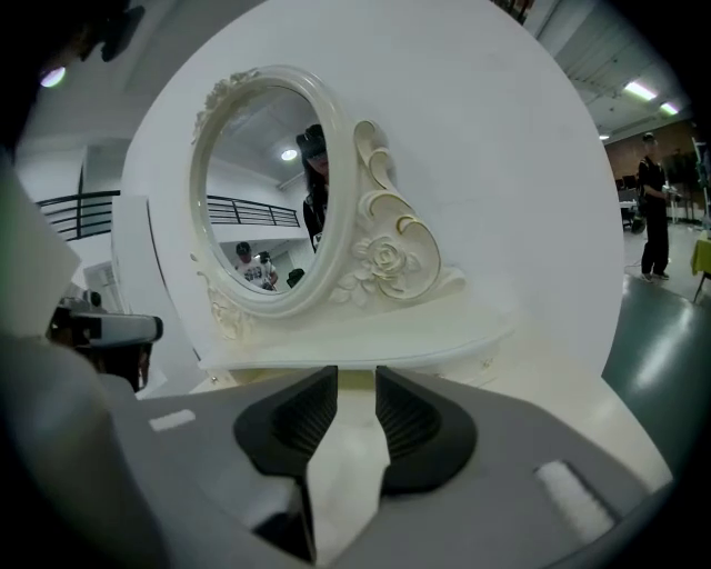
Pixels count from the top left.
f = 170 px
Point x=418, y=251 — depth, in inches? 10.0 in.
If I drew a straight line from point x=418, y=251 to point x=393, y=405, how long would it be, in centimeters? 22.2 cm.
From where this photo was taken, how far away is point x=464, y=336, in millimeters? 160 mm.
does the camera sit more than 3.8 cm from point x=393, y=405 Yes.
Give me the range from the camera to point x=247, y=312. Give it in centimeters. 38.5 cm.
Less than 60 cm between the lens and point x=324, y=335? Yes.
